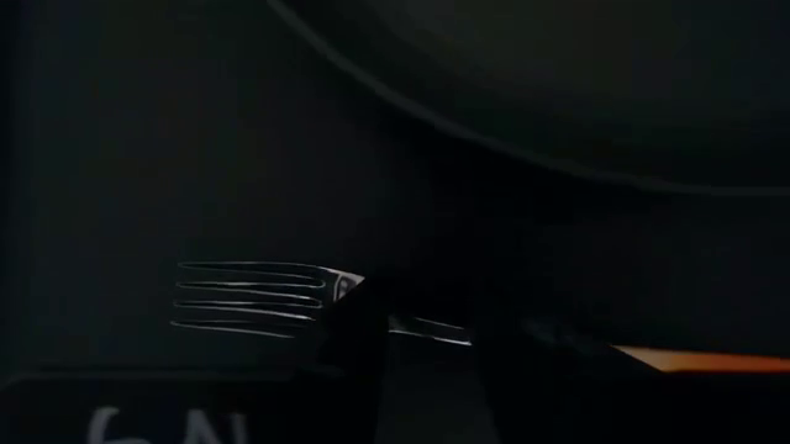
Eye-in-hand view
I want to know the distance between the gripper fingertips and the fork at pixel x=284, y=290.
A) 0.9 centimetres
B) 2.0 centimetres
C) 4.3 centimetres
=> C
